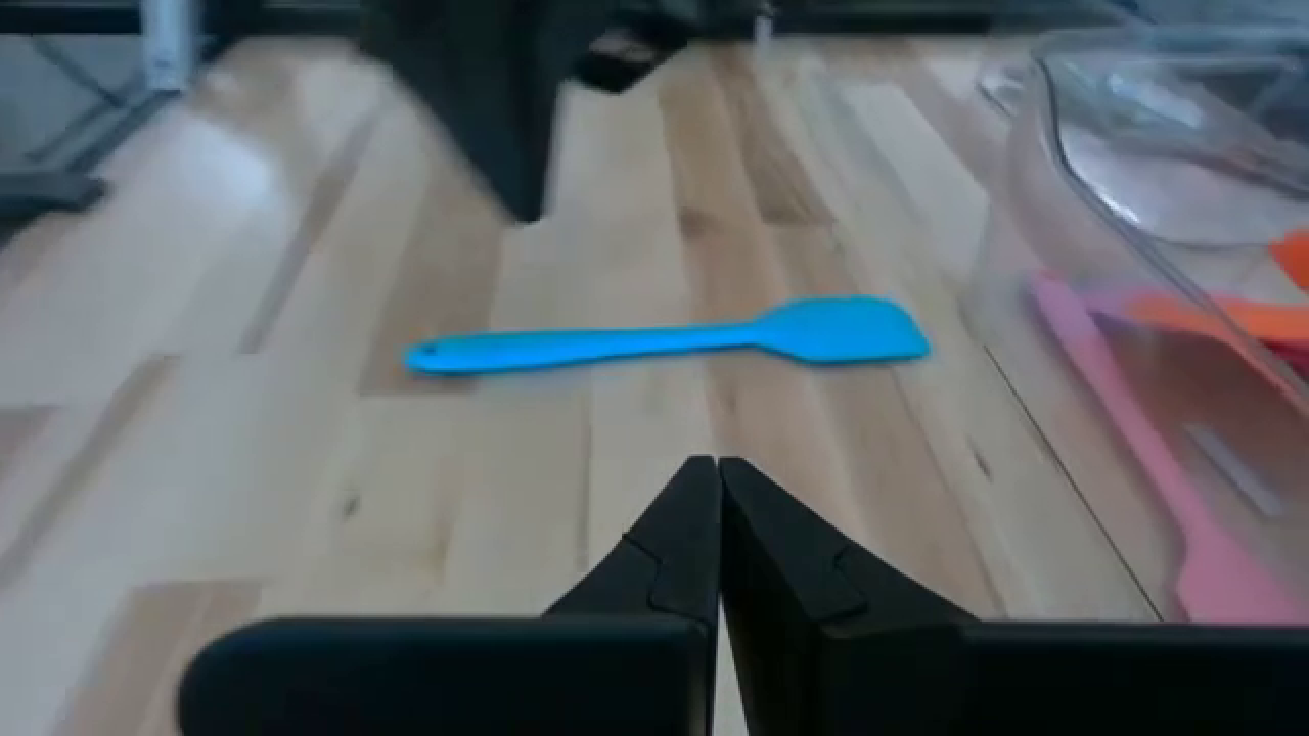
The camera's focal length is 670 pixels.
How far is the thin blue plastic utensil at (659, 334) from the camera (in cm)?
27.7
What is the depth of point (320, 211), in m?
0.346
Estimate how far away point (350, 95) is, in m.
0.454
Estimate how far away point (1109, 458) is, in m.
0.238
